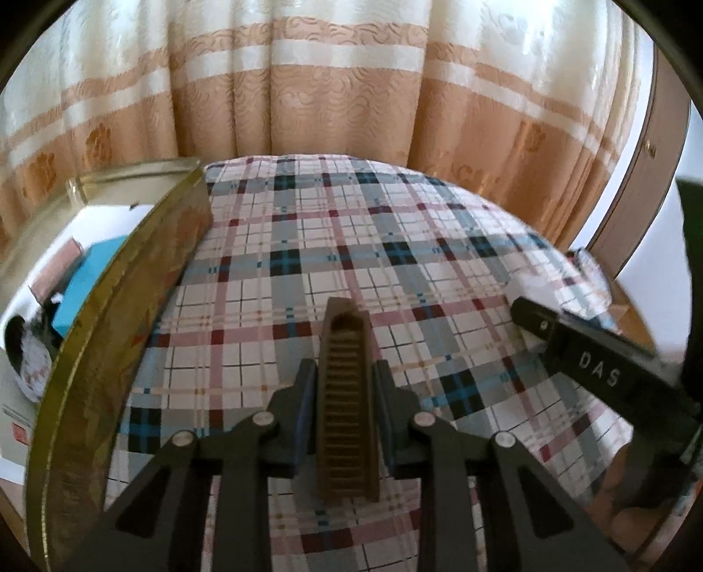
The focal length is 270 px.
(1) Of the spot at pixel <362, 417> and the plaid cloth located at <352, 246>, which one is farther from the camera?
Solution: the plaid cloth located at <352, 246>
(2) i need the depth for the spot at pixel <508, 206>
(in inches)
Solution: 21.3 inches
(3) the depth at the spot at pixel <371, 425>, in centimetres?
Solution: 9.5 centimetres
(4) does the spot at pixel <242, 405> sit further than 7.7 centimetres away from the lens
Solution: yes
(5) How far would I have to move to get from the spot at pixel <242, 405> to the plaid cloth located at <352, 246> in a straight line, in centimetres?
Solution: 13.1 centimetres
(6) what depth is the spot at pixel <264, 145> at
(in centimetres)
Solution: 29.8 centimetres
